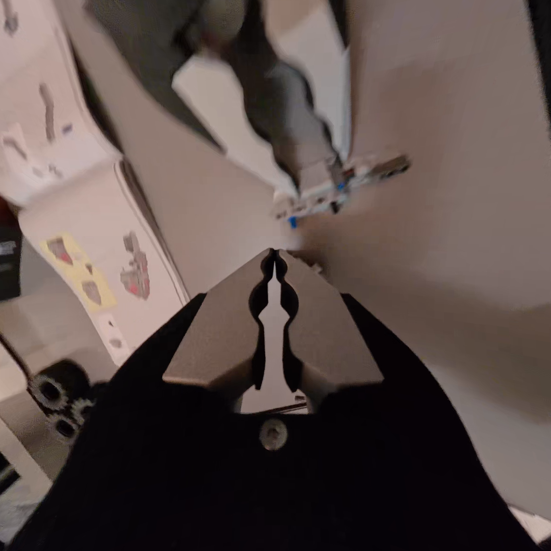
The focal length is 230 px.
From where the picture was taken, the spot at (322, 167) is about 16.6 centimetres away.
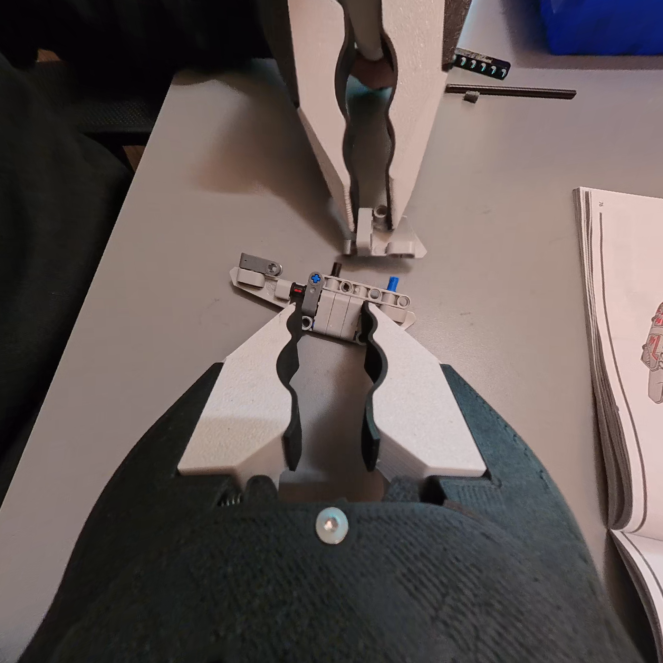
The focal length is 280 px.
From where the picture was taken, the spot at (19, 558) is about 12.6 centimetres away.
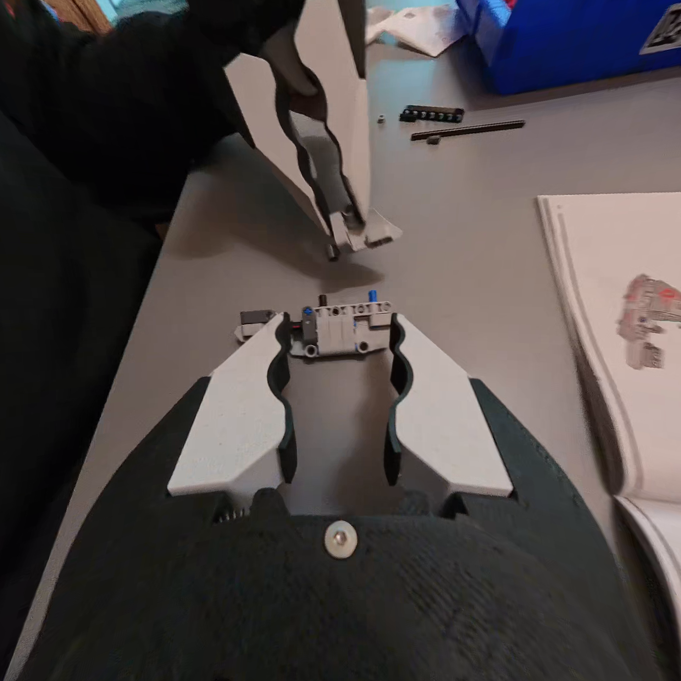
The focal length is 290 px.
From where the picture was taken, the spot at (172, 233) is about 24.9 centimetres away.
